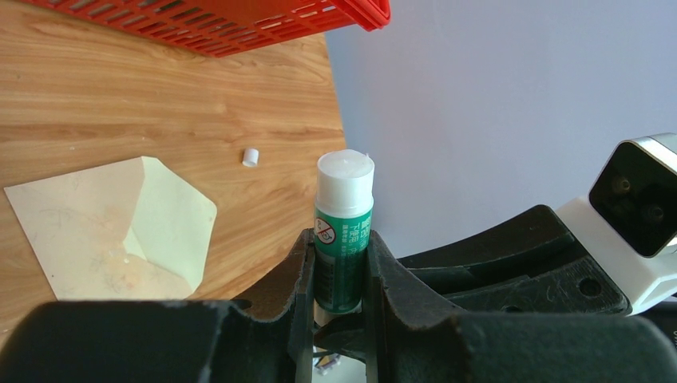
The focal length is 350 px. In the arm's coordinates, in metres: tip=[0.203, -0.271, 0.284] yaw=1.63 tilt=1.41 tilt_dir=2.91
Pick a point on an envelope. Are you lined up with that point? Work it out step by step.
Envelope: pixel (116, 219)
Where the gripper would land if lowered straight down: (47, 271)
Gap right in the picture ≈ 0.041 m
Gap up in the picture ≈ 0.054 m
Picture right, in the arm's axes = (cos(yaw), sin(yaw)) = (cos(1.63), sin(1.63)) = (-0.059, 0.998)
Picture up, in the arm's axes = (-sin(yaw), cos(yaw)) = (-0.998, -0.059)
Move = gap right × picture right + gap up × picture up = 0.041 × (-0.059, 0.998) + 0.054 × (-0.998, -0.059) = (-0.056, 0.038) m
Target = tip + move = (0.203, -0.271) + (-0.056, 0.038) = (0.147, -0.233) m
Length of the move = √((-0.056)² + 0.038²) = 0.068 m
Lined up (within 0.02 m)? 0.068 ≥ 0.02, so no
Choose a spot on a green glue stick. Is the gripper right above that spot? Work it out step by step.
Green glue stick: pixel (344, 199)
Where the gripper would land if lowered straight down: (47, 271)
Gap right in the picture ≈ -0.042 m, ignoring height (the point only appears right of the landing spot because of the viewpoint)
Gap up in the picture ≈ -0.001 m
Picture right, in the arm's axes = (cos(yaw), sin(yaw)) = (cos(1.63), sin(1.63)) = (-0.059, 0.998)
Picture up, in the arm's axes = (-sin(yaw), cos(yaw)) = (-0.998, -0.059)
Move = gap right × picture right + gap up × picture up = -0.042 × (-0.059, 0.998) + (-0.001) × (-0.998, -0.059) = (0.003, -0.042) m
Target = tip + move = (0.203, -0.271) + (0.003, -0.042) = (0.206, -0.313) m
Length of the move = √(0.003² + (-0.042)²) = 0.042 m
Lined up (within 0.02 m)? 0.042 ≥ 0.02, so no
